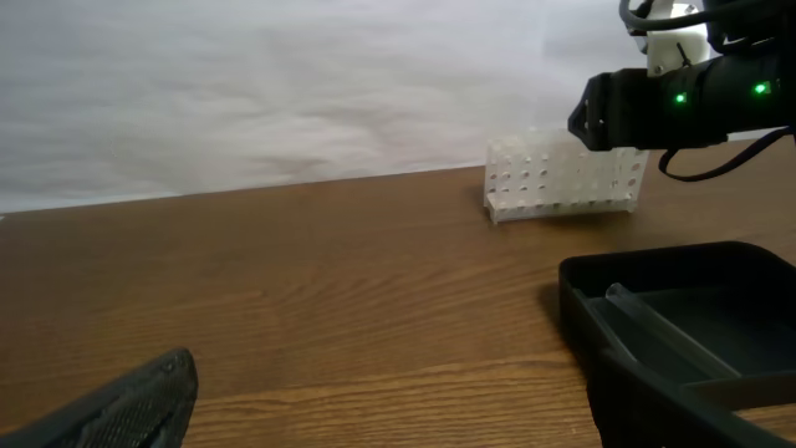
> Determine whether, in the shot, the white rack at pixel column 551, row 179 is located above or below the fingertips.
above
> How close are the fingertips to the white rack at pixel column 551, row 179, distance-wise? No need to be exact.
42 centimetres
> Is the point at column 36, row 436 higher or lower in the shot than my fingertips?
lower
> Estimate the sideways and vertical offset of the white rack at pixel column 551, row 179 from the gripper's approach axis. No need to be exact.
right 16 centimetres and down 9 centimetres
